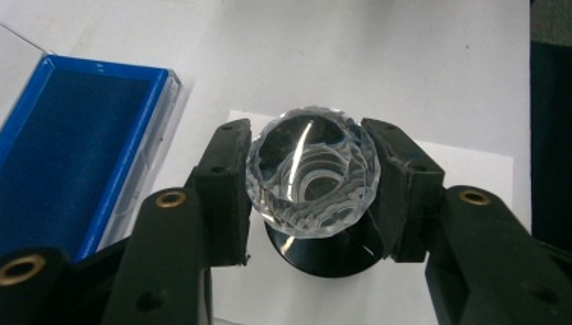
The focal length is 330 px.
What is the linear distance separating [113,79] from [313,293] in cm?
16.1

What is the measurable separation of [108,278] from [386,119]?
0.147m

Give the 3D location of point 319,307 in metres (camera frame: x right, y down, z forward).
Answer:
(0.015, 0.065, 0.145)

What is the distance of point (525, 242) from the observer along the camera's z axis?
62mm

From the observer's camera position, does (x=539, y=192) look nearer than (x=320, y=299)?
No

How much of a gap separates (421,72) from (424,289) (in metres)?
0.114

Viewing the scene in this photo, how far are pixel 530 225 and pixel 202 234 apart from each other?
0.151 metres

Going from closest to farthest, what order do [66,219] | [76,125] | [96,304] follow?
1. [96,304]
2. [66,219]
3. [76,125]

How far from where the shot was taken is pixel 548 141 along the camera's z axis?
21.0 centimetres

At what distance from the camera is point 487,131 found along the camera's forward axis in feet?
0.542

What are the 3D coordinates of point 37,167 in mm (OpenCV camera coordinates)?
(-132, 3, 174)

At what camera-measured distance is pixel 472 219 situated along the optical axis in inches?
2.67

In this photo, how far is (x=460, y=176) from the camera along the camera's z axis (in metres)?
0.159

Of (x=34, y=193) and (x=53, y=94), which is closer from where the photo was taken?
(x=34, y=193)

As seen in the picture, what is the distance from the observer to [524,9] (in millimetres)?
189

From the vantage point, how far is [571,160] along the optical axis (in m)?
0.202

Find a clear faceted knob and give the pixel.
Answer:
(311, 175)

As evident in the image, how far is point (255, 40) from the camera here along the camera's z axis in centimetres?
20.6
